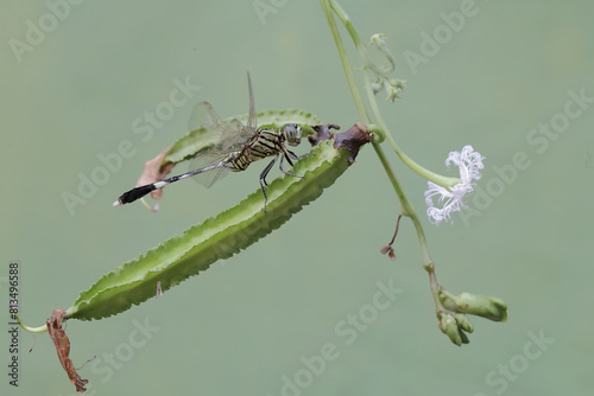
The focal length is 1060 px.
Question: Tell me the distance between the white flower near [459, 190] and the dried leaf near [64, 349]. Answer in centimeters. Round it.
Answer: It's about 10 cm.

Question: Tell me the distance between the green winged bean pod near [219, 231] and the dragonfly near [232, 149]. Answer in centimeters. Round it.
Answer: It's about 2 cm.

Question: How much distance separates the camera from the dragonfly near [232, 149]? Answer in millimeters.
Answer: About 265 mm.

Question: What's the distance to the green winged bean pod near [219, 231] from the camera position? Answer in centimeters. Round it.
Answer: Its depth is about 26 cm.

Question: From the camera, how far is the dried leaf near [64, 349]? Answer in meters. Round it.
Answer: Around 0.26 m.

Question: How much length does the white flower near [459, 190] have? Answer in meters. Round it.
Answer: My estimate is 0.02 m.

